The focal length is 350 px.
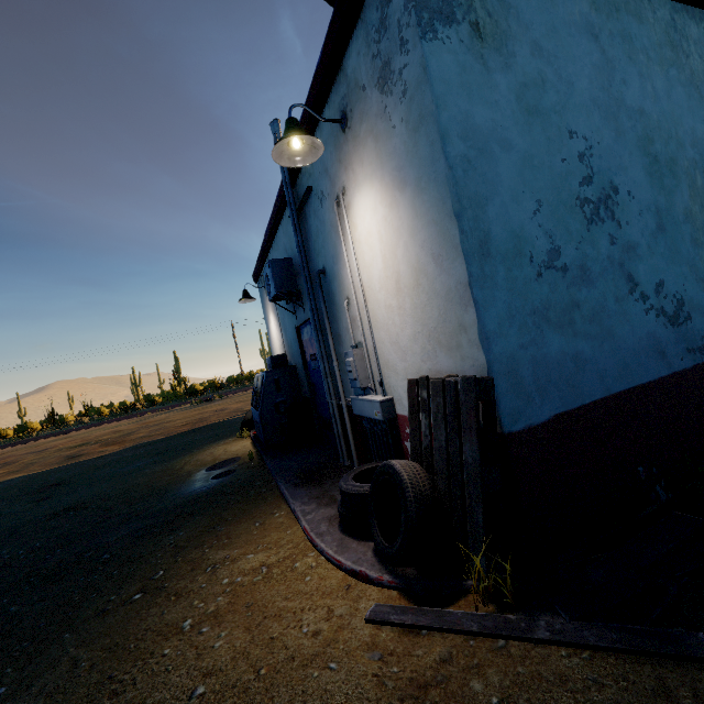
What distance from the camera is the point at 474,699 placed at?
148cm

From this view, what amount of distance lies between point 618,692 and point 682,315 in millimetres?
2718

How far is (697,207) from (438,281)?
2.59m

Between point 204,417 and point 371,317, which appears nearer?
point 371,317

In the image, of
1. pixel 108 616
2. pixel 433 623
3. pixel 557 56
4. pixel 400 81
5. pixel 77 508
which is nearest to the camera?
pixel 433 623

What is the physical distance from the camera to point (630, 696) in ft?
4.54

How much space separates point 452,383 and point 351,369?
5.73ft

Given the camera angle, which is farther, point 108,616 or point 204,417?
point 204,417

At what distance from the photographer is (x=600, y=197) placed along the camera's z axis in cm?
260

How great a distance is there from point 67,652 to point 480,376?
11.2 ft

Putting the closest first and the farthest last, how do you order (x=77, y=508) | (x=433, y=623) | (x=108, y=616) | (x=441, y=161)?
(x=433, y=623), (x=441, y=161), (x=108, y=616), (x=77, y=508)

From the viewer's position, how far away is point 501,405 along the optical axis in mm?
2129

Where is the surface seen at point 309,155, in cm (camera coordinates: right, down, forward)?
(-39, -180, 322)

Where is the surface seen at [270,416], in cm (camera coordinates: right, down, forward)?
(-161, 127, 693)

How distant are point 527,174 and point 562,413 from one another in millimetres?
1603

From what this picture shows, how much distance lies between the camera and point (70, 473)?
10594 mm

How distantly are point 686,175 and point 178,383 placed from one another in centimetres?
7065

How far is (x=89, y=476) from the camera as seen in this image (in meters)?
9.63

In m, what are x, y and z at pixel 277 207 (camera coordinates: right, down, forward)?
(-1.23, -2.39, 5.81)

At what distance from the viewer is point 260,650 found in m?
2.01

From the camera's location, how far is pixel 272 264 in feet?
18.5

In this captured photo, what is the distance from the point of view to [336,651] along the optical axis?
1871mm

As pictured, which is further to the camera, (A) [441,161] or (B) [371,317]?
(B) [371,317]
